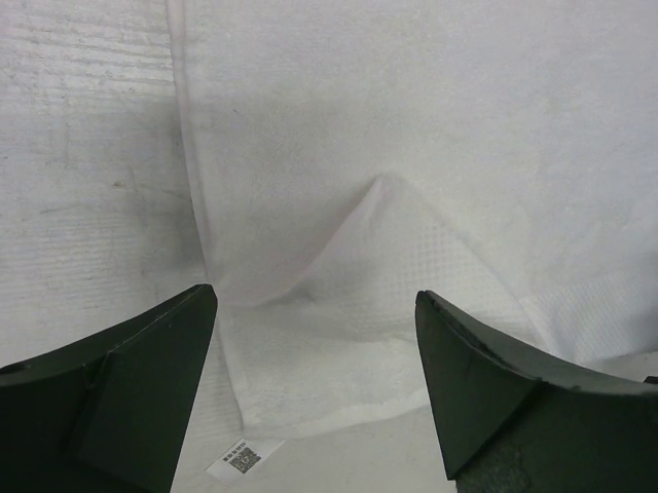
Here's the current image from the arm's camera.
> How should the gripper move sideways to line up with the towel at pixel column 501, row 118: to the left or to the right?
right
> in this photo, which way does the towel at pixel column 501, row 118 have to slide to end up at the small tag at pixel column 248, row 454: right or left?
left
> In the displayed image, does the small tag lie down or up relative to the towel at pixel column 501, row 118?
down
